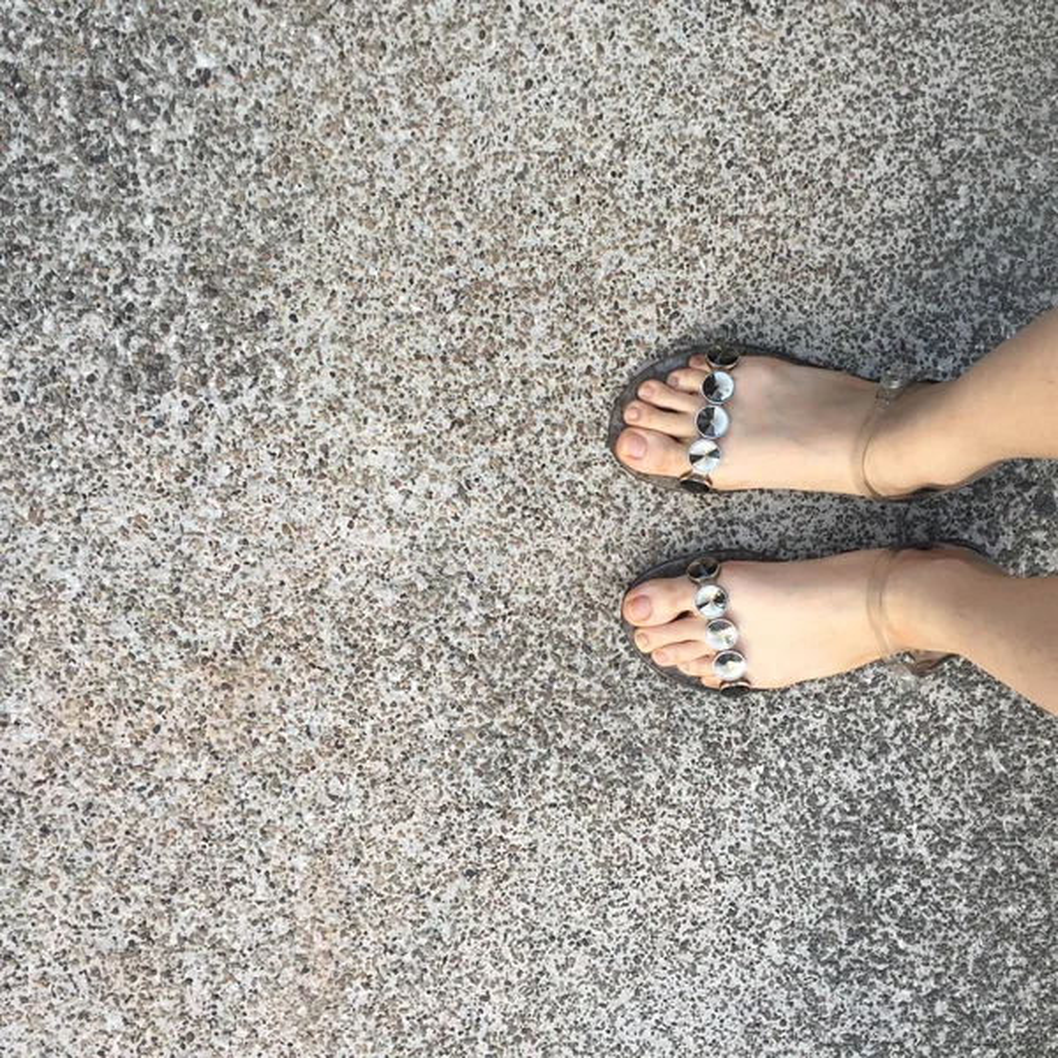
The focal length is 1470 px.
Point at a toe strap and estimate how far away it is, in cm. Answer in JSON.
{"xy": [711, 418], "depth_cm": 93.2}
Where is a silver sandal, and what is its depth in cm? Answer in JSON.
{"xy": [723, 415], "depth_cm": 93.1}
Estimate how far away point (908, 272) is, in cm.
94.0
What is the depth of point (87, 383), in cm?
91.1
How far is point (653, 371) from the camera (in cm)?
93.8
